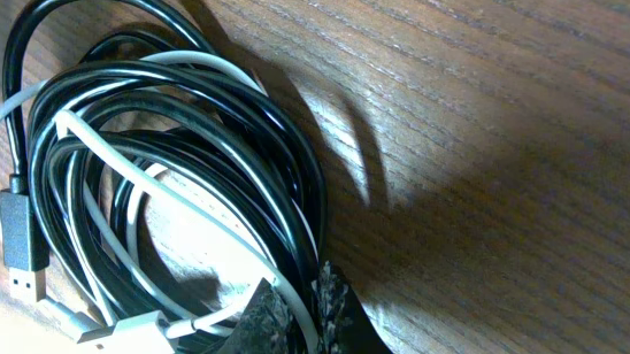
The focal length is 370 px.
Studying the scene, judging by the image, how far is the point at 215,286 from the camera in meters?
0.11

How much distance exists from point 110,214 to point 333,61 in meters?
0.08

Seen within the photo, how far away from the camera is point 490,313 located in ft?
0.29

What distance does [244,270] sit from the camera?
10.9 centimetres

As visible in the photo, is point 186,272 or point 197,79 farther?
point 186,272

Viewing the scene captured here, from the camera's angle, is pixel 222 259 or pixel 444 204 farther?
pixel 222 259

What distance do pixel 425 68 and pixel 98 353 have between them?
12.4 centimetres

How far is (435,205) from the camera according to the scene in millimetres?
88

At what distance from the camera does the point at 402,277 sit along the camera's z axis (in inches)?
3.71

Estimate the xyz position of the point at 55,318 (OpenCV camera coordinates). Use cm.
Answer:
(-10.7, 5.8, 14.7)

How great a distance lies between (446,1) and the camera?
0.08 meters

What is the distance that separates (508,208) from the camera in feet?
0.27

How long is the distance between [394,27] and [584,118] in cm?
4.2

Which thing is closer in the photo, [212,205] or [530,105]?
[530,105]

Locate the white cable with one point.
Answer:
(137,172)

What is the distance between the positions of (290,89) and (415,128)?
32mm

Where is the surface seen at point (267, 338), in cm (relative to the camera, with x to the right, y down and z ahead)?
(-0.8, 2.7, 6.3)

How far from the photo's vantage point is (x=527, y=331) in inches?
3.44
